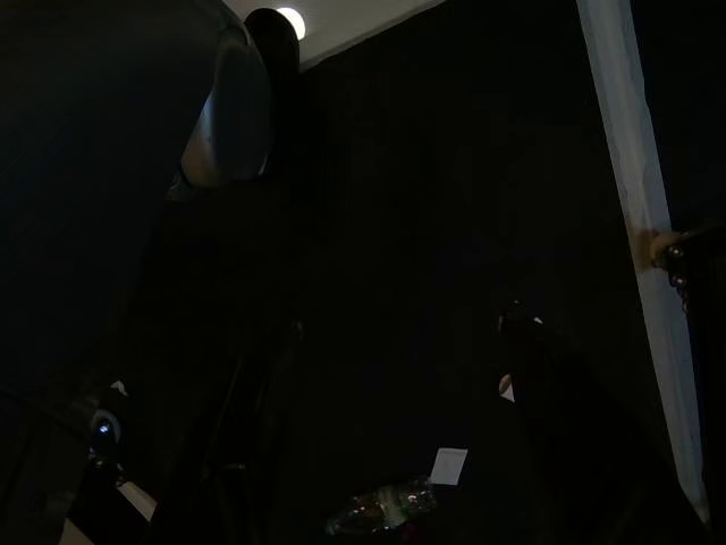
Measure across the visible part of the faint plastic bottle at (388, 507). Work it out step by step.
Physical size: about 18.0 cm
Edges: (327, 522), (434, 496)
Size in the image = sqrt((434 - 327)^2 + (522 - 496)^2) = 110 px
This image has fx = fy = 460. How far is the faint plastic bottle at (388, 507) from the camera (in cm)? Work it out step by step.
Distance = focal length * physical size / size in the image = 460 * 18.0 / 110 = 75.3 cm
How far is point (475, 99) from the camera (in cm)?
54.9
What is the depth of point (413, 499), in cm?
75.0
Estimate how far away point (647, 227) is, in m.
0.62
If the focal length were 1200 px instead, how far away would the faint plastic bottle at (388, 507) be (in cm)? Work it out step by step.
Distance = focal length * physical size / size in the image = 1200 * 18.0 / 110 = 196.4 cm
